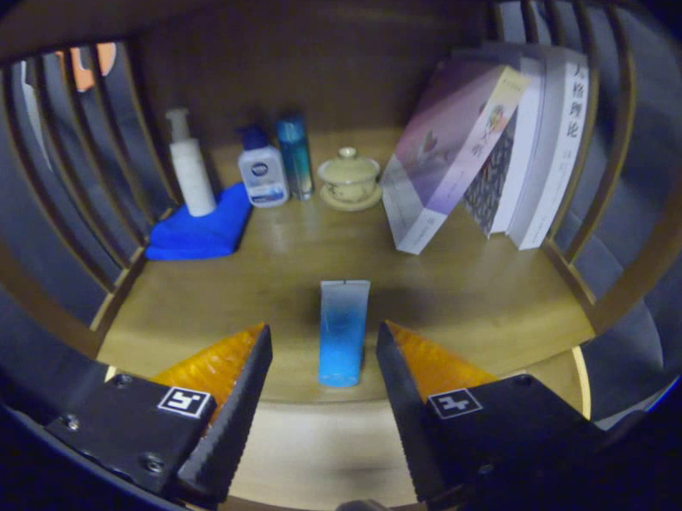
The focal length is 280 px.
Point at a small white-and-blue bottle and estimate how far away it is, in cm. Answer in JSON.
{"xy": [261, 170], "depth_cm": 36.5}
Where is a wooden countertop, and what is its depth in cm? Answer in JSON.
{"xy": [478, 310], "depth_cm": 22.0}
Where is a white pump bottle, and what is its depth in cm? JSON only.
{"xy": [190, 163], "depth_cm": 34.8}
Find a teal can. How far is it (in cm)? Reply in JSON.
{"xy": [295, 153], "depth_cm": 36.9}
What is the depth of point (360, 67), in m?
0.310
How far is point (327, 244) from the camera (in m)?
0.328
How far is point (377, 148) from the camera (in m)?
0.390
